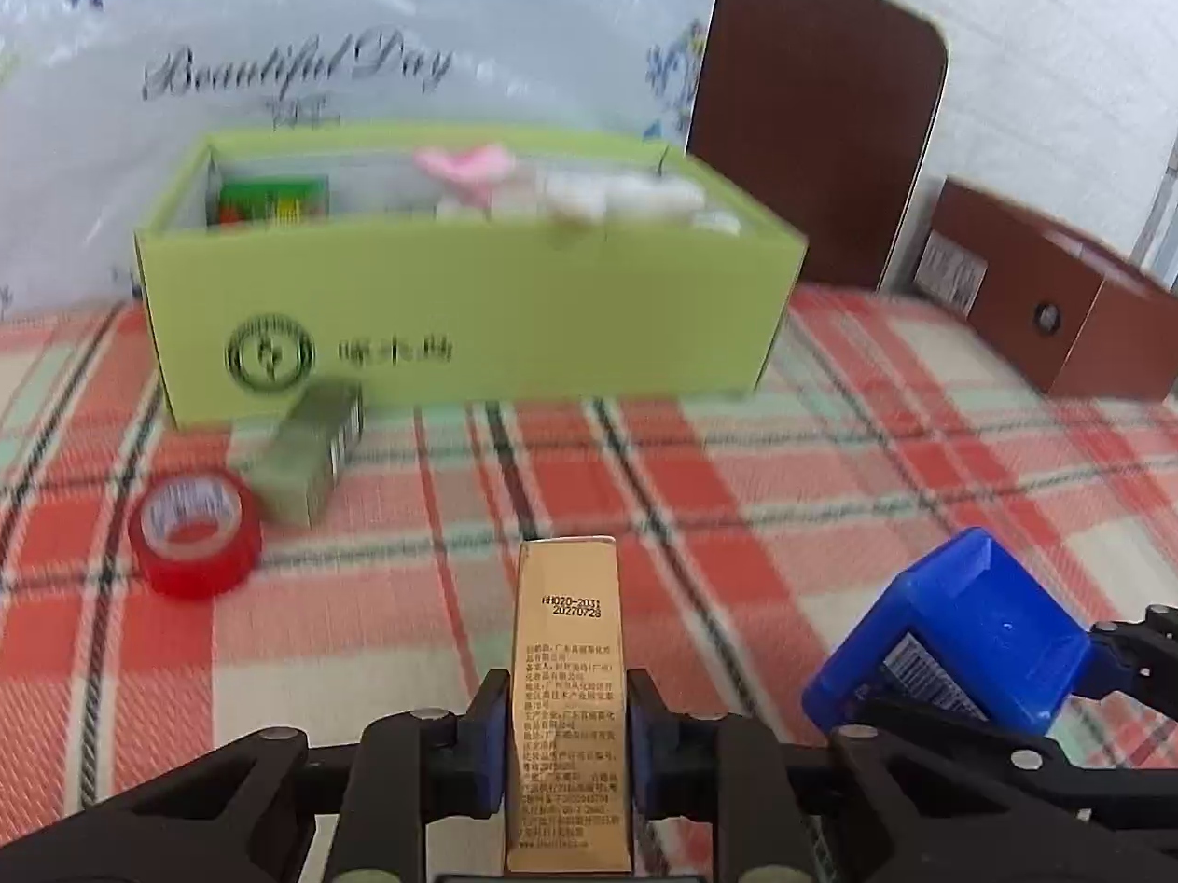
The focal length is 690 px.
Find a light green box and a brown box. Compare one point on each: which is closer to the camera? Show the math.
Light green box: pixel (425, 308), depth ≈ 25.0 cm
Brown box: pixel (570, 800), depth ≈ 11.3 cm
Depths: 11.3 < 25.0
Answer: brown box
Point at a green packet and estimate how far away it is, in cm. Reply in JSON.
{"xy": [296, 199], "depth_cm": 31.9}
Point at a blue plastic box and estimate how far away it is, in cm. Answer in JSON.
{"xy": [963, 632], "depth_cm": 14.1}
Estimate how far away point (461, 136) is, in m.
0.341
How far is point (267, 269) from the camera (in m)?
0.217
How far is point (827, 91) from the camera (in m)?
0.383
